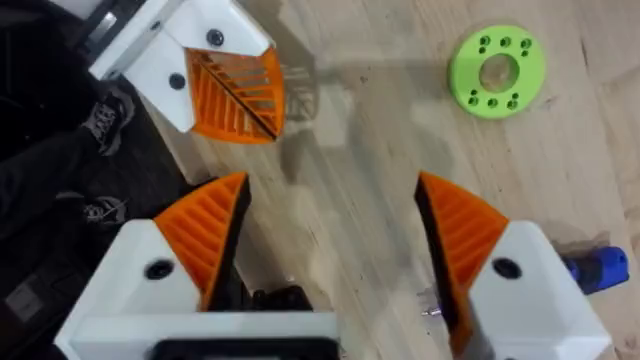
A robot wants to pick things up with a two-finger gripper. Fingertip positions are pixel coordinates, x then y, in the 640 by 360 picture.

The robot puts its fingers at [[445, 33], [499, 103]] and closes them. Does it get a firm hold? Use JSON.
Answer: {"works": false, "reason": "finger_hits_object"}

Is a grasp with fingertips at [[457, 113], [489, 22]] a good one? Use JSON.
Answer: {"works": true}

